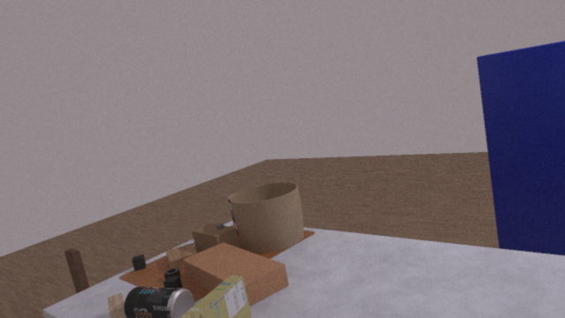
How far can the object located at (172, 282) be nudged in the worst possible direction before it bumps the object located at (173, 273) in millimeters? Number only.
41
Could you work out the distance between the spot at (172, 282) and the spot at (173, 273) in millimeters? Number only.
77
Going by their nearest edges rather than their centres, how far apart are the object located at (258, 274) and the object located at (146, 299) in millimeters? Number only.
60
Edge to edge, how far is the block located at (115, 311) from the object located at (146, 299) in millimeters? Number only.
8
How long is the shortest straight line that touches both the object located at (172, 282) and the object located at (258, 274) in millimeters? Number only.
26
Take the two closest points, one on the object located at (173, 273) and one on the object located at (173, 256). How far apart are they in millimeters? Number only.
29
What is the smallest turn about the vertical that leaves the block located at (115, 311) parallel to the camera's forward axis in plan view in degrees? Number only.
22
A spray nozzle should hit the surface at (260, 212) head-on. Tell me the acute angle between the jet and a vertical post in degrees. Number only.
89
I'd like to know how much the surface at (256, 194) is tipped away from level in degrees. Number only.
89
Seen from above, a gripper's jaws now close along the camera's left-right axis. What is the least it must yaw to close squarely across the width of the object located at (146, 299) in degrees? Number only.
63
